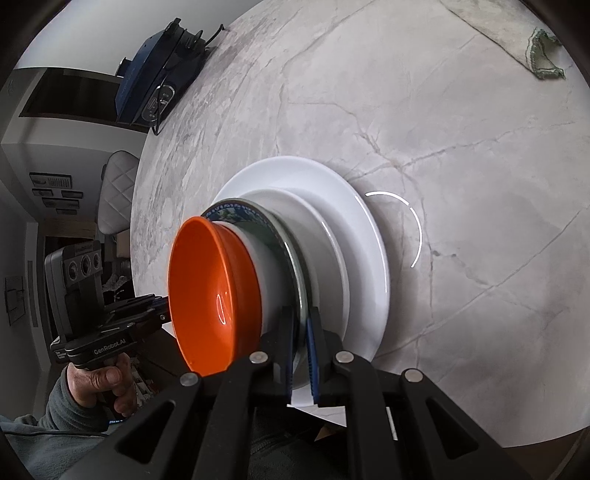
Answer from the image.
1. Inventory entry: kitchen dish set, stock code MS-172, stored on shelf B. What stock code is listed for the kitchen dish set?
The stock code listed is MS-172.
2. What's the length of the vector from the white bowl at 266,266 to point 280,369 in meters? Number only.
0.058
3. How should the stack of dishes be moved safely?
Support it from below and keep it level.
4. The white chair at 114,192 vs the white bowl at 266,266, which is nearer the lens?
white bowl
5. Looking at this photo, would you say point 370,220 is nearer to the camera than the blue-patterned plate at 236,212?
Yes.
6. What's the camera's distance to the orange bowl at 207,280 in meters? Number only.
0.176
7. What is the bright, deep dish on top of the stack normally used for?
It is normally used for holding and serving food.
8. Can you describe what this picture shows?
A gripper's black jaws are at a stack of bowls and plates on a grey marble-patterned table, with a person's hand holding another device at the left.
